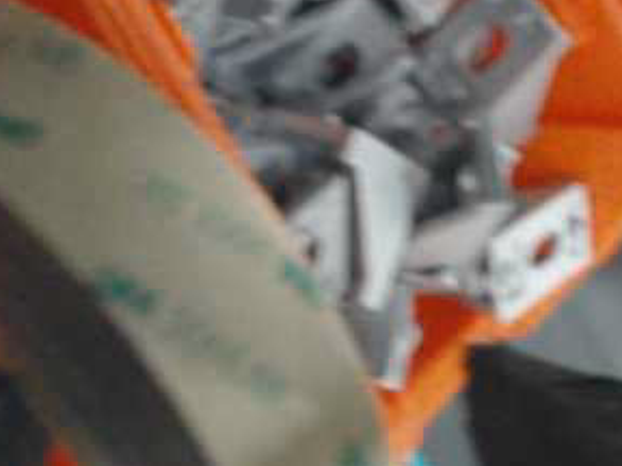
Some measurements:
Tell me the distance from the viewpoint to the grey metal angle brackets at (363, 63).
269 mm

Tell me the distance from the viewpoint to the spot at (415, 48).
269 mm

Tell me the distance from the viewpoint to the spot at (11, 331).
148 mm

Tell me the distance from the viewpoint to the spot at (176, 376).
140 mm

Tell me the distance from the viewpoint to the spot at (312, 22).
263 mm

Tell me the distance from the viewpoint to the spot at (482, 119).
253 mm

